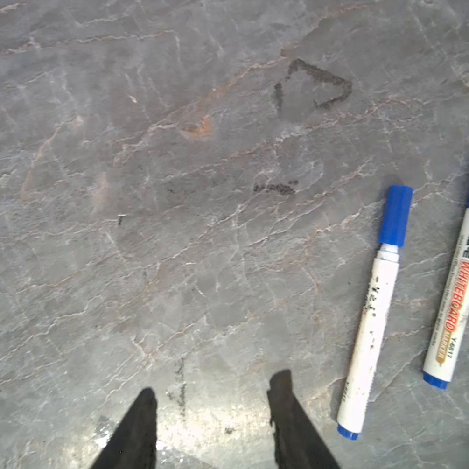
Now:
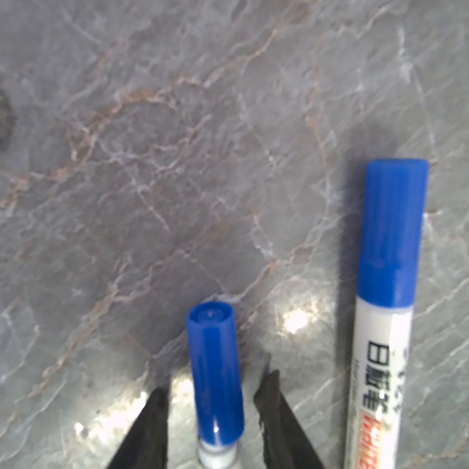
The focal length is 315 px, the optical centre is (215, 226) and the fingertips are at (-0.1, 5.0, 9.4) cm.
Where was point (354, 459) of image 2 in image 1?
[451, 290]
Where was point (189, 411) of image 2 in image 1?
[374, 239]
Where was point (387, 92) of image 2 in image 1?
out of view
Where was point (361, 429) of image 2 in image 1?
[459, 270]
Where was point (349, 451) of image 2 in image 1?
[448, 287]
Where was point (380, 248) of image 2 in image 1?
out of view
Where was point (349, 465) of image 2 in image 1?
[446, 296]
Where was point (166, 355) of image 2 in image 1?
[370, 208]
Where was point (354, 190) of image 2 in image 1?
out of view
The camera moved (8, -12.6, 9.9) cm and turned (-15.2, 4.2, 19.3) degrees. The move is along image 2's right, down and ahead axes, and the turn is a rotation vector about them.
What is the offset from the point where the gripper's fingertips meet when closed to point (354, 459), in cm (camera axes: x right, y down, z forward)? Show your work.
In image 1: (451, 290)
Lens distortion: small
Without the rotation = (451, 290) rotated by (15.2, -4.2, -19.3) degrees = (414, 131)
Shift in y = 131 − 459 = -328 px
Pixels from centre = 131 − 226 = -95 px
Depth = (focal length × move down − pixels from centre × move ahead) / shift = (315 × (-12.6) − (-95) × 9.9) / (-328) = (-3969 − (-940.5)) / (-328) = -3028.5 / (-328) = 9.2 cm
Right of the camera ≈ 4.1 cm
Down from the camera ≈ 6.4 cm
From the fingertips = (right, down, depth) − fingertips = (4.1, 6.4, 9.2) − (-0.1, 5.0, 9.4) = (4.2, 1.4, -0.2) cm
Would closing now pinch that exact spot? maybe
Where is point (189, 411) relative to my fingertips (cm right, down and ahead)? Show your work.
In image 1: (374, 239)
Lens distortion: small
Without the rotation = (374, 239) rotated by (15.2, -4.2, -19.3) degrees = (334, 106)
Shift in y = 106 − 411 = -305 px
Pixels from centre = 106 − 226 = -120 px
Depth = (focal length × move down − pixels from centre × move ahead) / shift = (315 × (-12.6) − (-120) × 9.9) / (-305) = (-3969 − (-1188)) / (-305) = -2781 / (-305) = 9.1 cm
Right of the camera ≈ -0.8 cm
Down from the camera ≈ 5.0 cm
From the fingertips = (right, down, depth) − fingertips = (-0.8, 5.0, 9.1) − (-0.1, 5.0, 9.4) = (-0.7, 0.0, -0.3) cm
Would closing now pinch that exact spot? yes
